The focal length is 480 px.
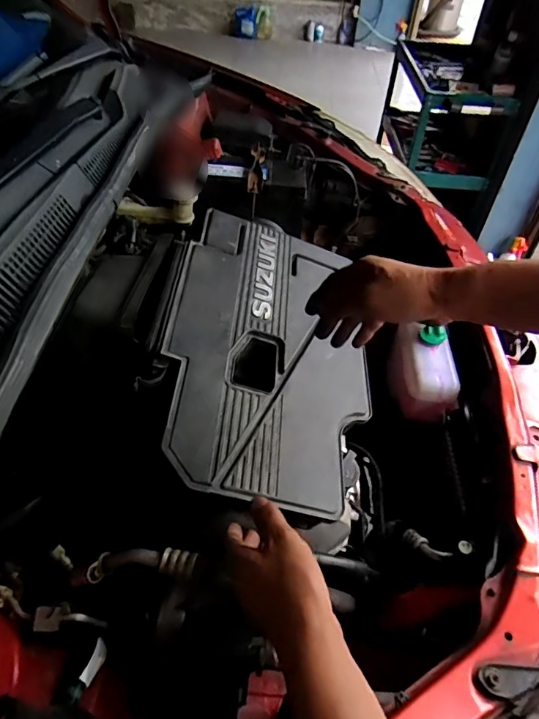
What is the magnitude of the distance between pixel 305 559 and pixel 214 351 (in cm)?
28.8

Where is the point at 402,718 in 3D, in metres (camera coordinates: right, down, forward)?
(0.117, 0.317, 0.423)

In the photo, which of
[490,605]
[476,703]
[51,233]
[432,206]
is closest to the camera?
[476,703]

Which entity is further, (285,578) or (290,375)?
(290,375)

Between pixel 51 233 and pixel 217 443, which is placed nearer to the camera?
pixel 217 443

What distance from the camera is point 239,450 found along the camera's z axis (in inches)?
20.61

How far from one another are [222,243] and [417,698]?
0.602 metres

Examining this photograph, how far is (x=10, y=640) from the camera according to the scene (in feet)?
1.510

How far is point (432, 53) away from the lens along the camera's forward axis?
2.154 meters

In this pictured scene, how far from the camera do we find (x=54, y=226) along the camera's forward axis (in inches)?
23.14

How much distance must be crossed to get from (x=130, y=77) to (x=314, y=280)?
0.554 meters

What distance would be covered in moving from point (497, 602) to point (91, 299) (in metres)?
0.562

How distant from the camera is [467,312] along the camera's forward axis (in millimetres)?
416

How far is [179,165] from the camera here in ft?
2.859

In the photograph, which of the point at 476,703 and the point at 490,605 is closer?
the point at 476,703

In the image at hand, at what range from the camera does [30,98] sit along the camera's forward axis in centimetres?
75.3

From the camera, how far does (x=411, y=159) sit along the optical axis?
215.8 centimetres

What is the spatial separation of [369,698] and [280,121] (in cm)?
114.6

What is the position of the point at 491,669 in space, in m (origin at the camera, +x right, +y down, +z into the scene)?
(0.211, 0.296, 0.456)

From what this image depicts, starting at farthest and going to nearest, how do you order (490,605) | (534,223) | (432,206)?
(534,223)
(432,206)
(490,605)

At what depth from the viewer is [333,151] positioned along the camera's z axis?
44.80 inches

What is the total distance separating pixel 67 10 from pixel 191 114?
0.309 metres

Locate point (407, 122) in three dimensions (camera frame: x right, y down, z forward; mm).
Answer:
(634, -1089, 2198)
